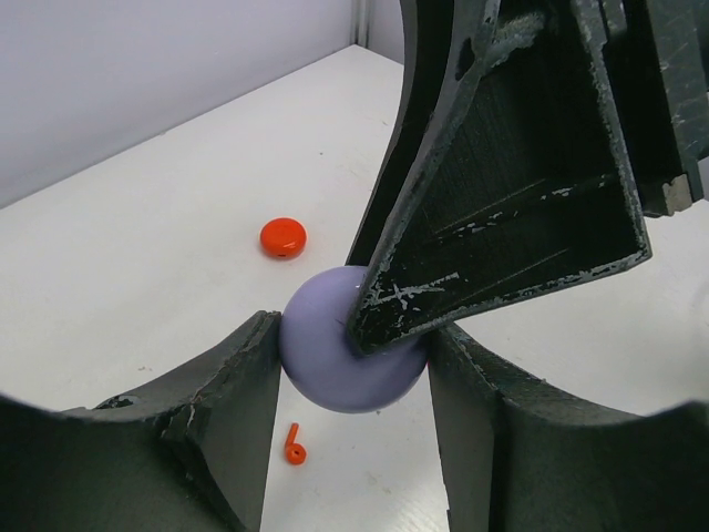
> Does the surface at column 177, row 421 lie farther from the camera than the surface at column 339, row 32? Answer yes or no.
No.
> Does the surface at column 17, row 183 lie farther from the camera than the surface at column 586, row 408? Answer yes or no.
Yes.
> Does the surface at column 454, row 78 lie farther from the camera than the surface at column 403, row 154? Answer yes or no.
No.
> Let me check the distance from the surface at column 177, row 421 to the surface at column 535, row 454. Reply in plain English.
The actual distance between the surface at column 177, row 421 and the surface at column 535, row 454 is close to 5 cm.
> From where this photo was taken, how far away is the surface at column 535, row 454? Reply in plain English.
The surface at column 535, row 454 has a depth from the camera of 6 cm.
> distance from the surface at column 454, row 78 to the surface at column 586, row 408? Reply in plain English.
Between the surface at column 454, row 78 and the surface at column 586, row 408, the distance is 8 cm.
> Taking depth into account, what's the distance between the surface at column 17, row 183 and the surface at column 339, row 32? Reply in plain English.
distance from the surface at column 17, row 183 to the surface at column 339, row 32 is roughly 56 cm
